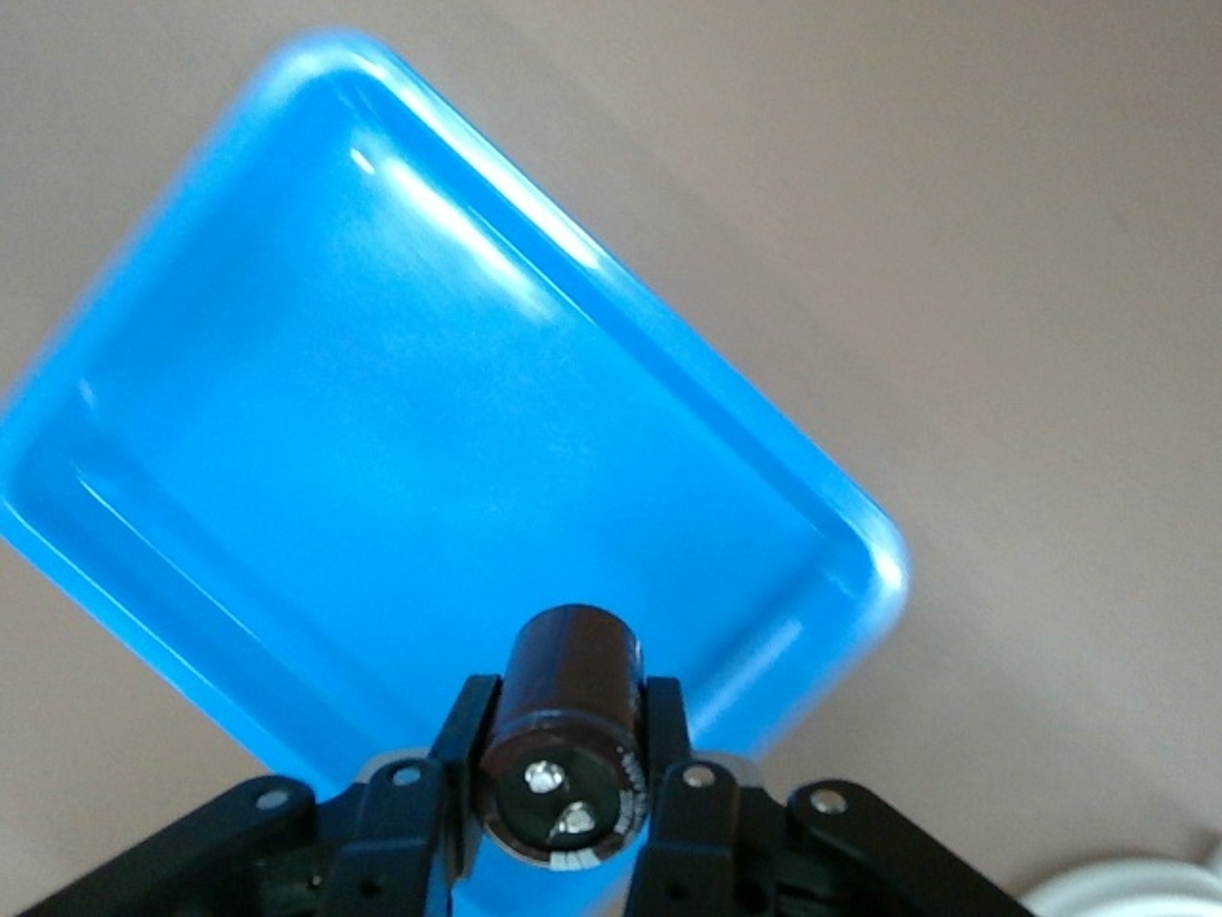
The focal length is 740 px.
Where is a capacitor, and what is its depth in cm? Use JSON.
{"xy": [568, 726], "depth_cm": 12.4}
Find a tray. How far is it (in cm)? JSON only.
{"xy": [382, 383], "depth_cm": 33.0}
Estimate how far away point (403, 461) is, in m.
0.33
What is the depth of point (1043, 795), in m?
0.35
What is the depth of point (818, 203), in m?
0.32
